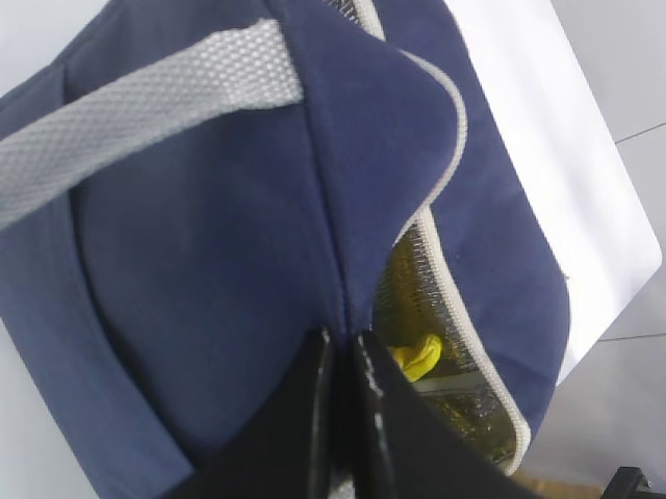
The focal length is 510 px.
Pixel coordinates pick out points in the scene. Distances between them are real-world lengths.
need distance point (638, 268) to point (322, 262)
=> 75.5 centimeters
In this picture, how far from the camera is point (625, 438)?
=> 89.4 centimeters
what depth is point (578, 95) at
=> 74.6 centimeters
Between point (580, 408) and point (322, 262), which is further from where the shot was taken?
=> Point (580, 408)
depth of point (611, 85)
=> 70.4 centimeters
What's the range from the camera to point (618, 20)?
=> 66.1 centimeters
